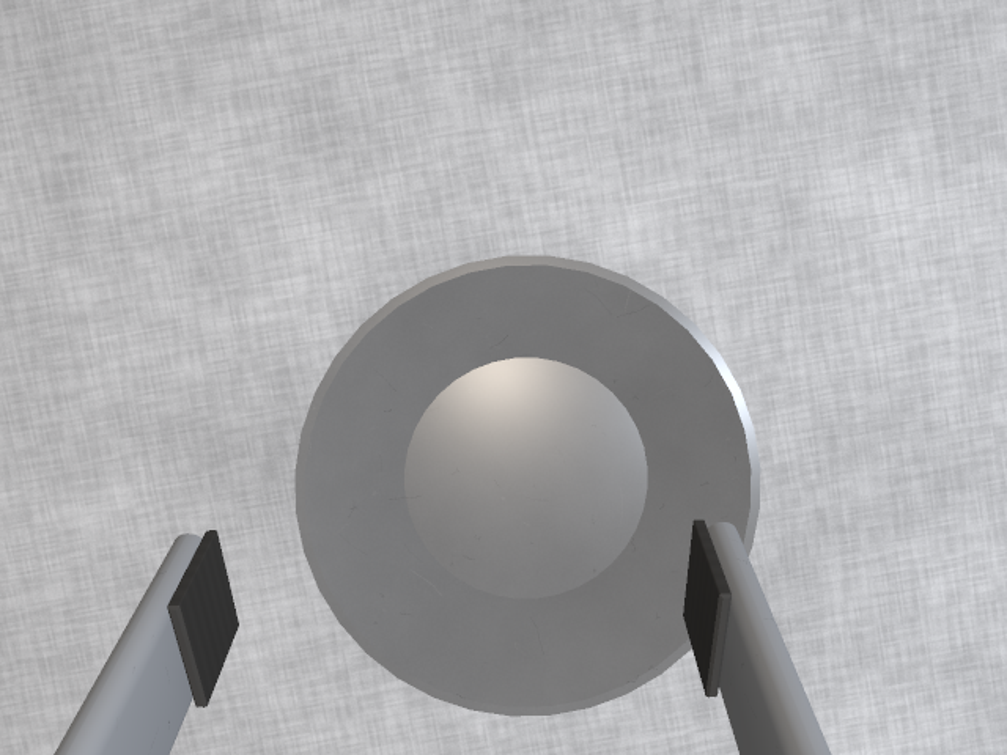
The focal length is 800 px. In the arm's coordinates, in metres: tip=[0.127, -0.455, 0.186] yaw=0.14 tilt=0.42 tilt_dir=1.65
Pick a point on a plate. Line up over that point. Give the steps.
Plate: at (521, 483)
Spot straight below the gripper: (471, 461)
Error right in the picture ≈ 0.016 m
Error up in the picture ≈ -0.008 m
Picture right, in the arm's axes = (cos(yaw), sin(yaw)) = (cos(0.14), sin(0.14)) = (0.990, 0.140)
Picture up, in the arm's axes = (-sin(yaw), cos(yaw)) = (-0.140, 0.990)
Move = error right × picture right + error up × picture up = 0.016 × (0.990, 0.140) + (-0.008) × (-0.140, 0.990) = (0.017, -0.006) m
Target = tip + move = (0.127, -0.455) + (0.017, -0.006) = (0.144, -0.461) m
Length of the move = √(0.017² + (-0.006)²) = 0.018 m
Lined up before the move (within 0.02 m)? 0.018 < 0.02, so yes
